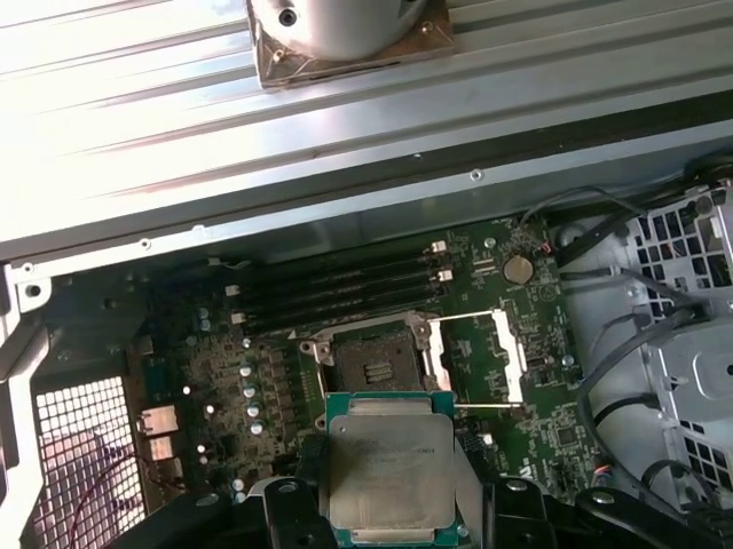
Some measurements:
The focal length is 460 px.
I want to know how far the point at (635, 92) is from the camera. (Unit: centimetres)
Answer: 35.7 cm
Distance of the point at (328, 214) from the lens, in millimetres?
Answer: 185 mm
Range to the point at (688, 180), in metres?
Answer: 0.295 m
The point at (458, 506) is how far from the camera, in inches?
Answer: 5.8 in
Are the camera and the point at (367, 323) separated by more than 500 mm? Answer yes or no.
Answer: No
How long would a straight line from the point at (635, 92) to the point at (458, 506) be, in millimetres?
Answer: 357 mm
